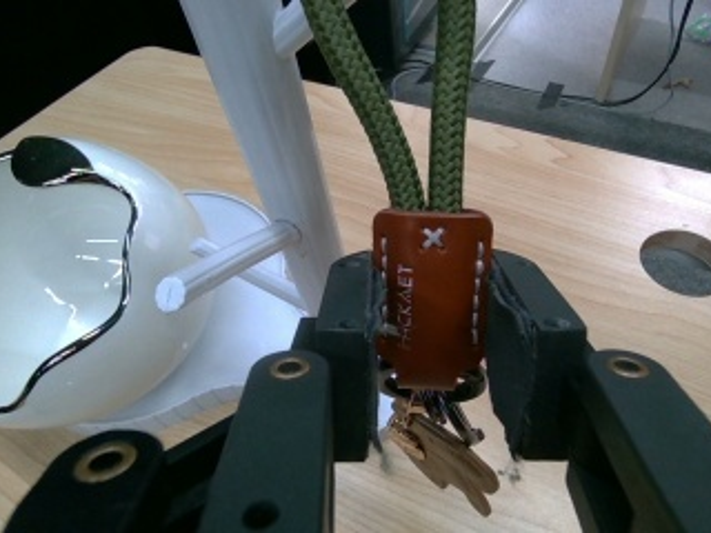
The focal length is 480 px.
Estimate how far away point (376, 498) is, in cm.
22.1
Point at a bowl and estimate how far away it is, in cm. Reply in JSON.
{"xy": [29, 327], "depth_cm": 26.0}
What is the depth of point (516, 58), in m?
1.487
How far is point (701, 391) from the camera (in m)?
0.235
